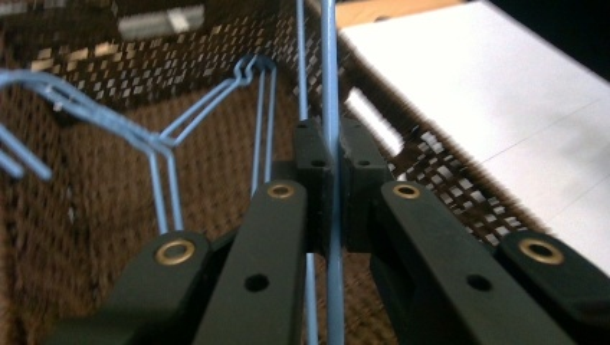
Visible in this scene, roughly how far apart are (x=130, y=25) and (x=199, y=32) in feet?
0.212

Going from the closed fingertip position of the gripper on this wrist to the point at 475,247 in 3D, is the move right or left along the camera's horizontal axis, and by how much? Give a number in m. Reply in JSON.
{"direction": "right", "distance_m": 0.028}

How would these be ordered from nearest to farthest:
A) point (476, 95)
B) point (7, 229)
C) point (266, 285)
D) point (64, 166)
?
point (266, 285) → point (7, 229) → point (64, 166) → point (476, 95)

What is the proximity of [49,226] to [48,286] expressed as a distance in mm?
49

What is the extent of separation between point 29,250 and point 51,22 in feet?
0.664

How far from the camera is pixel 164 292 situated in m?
0.053

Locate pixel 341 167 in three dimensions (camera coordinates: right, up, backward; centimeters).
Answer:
(1.1, 0.2, -9.7)

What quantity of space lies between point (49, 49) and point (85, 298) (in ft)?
0.695

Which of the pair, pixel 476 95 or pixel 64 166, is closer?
pixel 64 166

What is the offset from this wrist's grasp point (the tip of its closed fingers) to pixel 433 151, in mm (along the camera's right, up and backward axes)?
(93, 11, -128)

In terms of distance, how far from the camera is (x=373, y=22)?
0.567m

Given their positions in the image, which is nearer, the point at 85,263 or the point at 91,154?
the point at 85,263

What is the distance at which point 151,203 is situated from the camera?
0.277 meters

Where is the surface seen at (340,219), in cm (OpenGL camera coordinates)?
(1.1, -1.4, -9.6)

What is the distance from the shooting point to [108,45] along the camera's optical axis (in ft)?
0.956

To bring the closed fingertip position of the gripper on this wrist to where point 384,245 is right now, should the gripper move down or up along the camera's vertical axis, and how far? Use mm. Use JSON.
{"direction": "down", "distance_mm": 24}

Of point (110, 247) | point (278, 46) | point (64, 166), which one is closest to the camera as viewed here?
point (110, 247)

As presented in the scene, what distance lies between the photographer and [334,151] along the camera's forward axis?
0.105 meters

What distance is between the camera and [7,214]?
0.499 ft

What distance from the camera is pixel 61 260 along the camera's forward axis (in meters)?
0.196

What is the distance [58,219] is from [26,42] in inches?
6.07

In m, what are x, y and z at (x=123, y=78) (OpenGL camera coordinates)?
(-0.189, 0.098, -0.322)

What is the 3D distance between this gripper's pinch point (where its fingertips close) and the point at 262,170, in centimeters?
21.5

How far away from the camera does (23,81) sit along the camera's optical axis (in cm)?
25.1

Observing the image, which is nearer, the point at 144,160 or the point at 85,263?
the point at 85,263

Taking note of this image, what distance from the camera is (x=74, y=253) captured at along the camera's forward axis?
0.741 ft

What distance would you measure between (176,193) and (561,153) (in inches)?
18.98
